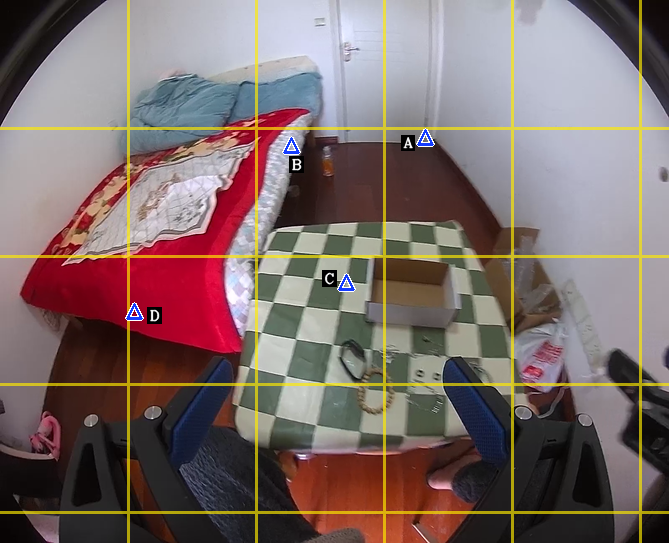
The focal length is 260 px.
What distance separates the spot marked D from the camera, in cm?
about 68.8 centimetres
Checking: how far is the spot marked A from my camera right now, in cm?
about 221.0 centimetres
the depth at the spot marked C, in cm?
about 59.9 centimetres
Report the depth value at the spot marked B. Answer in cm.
about 120.5 centimetres
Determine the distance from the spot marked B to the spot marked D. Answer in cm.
about 108.2 centimetres
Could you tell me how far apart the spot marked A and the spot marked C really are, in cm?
about 236.9 centimetres
